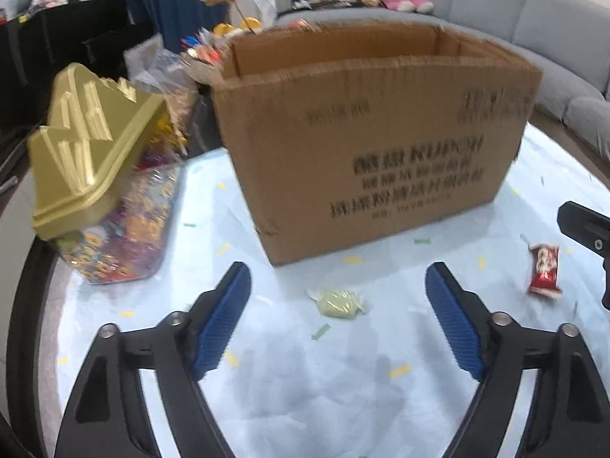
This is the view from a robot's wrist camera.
Q1. How long would the pale green wrapped snack seen at (341, 303) be if I held it up to a ruler?
A) 35 millimeters
B) 98 millimeters
C) 58 millimeters
A1. A)

Q2. How far do you reckon the pale green wrapped snack seen at (341, 303) is from the red wrapped snack seen at (544, 268)?
A) 355 millimeters
B) 170 millimeters
A2. B)

Q3. How far away does the open cardboard box seen at (375, 142) sit from the point where this was shot?
A) 486 millimeters
B) 147 millimeters
C) 882 millimeters
D) 267 millimeters
A3. B)

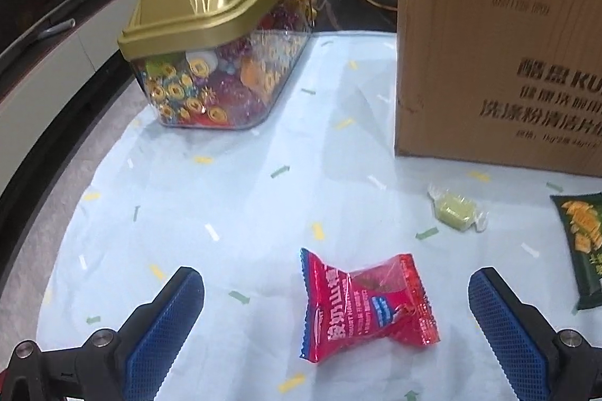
Q4. How far do you reckon the small yellow-green candy seen at (455, 213) is from the dark green packet seen at (593, 250)?
A) 178 millimeters
B) 101 millimeters
A4. B)

Q5. How far away does the red packet seen at (367, 307) sit from the point where this was shot?
A) 28 millimeters
B) 133 millimeters
C) 61 millimeters
D) 13 millimeters
A5. B)

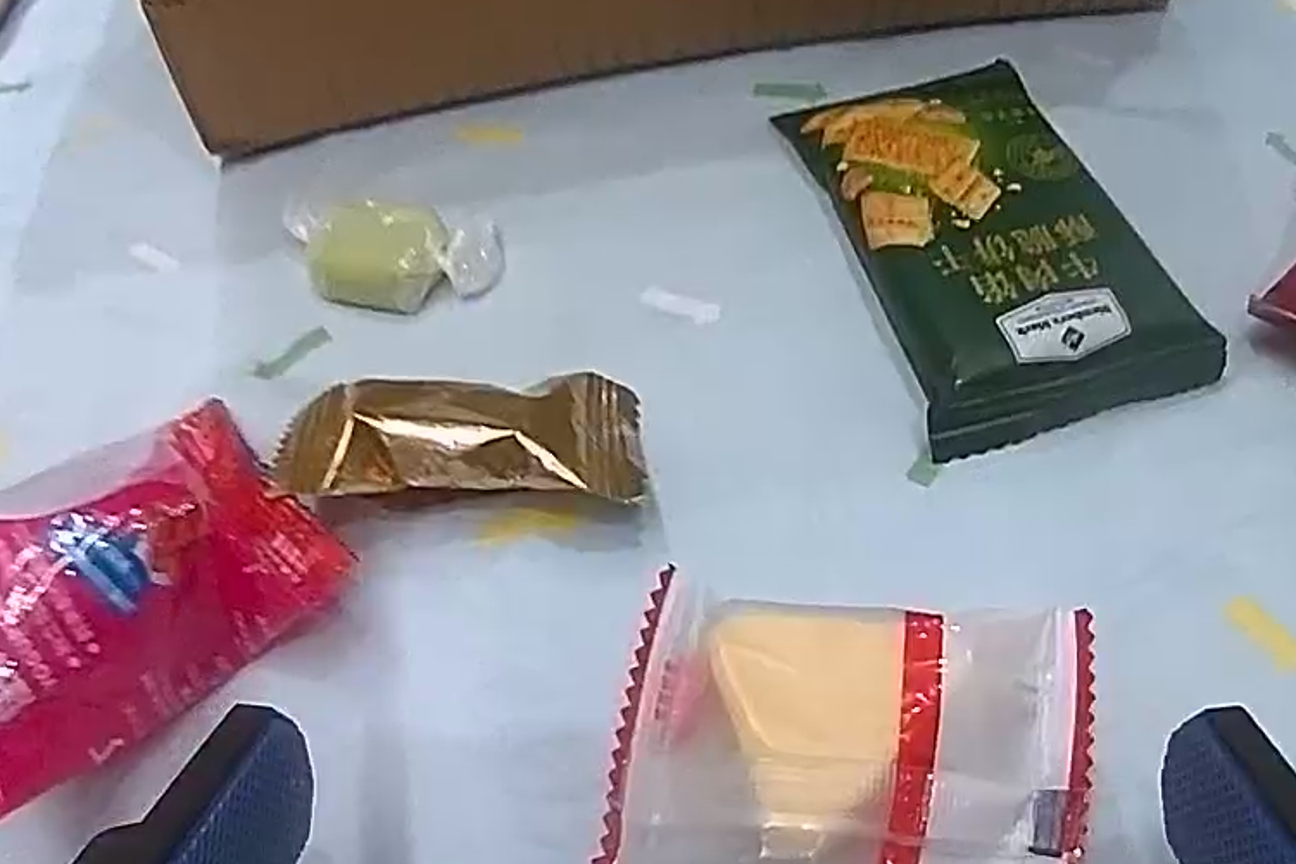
Q6. How far do you reckon the pink packet seen at (113, 606) is from the pale green candy seen at (380, 256)?
A) 82 millimeters
B) 130 millimeters
A6. A)

Q7. How far away does the dark green cracker packet seen at (991, 264) sit from the point where this was shot?
A) 115 millimeters
B) 55 millimeters
C) 167 millimeters
D) 80 millimeters
A7. C)

